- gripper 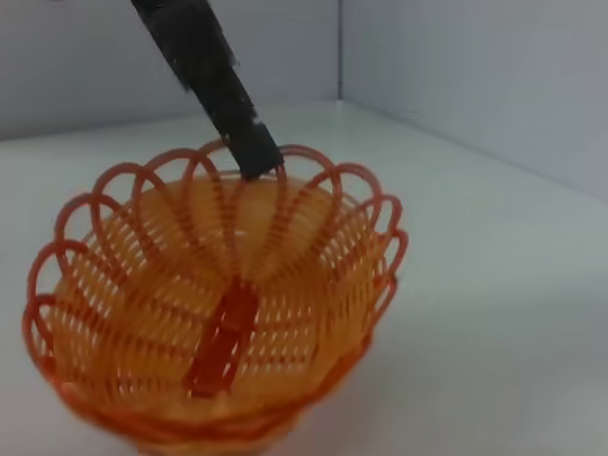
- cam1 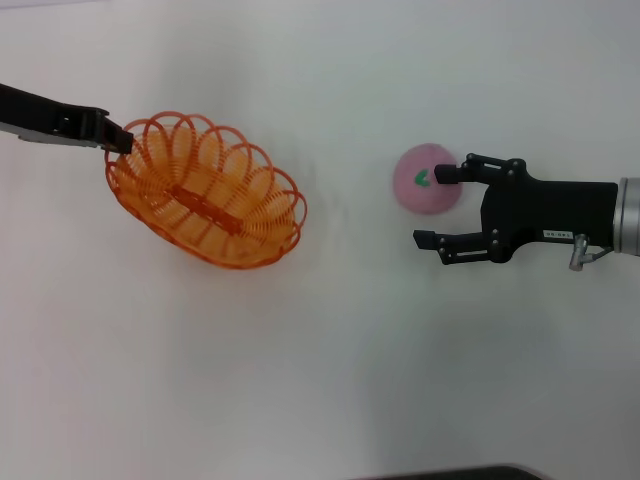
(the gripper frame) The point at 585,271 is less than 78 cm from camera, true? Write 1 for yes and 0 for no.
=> 1
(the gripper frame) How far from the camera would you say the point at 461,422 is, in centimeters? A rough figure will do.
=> 38
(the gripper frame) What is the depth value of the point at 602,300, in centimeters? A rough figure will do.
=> 50
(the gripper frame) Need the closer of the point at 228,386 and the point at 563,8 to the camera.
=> point at 228,386
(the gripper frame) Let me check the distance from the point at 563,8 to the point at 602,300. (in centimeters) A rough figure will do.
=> 24
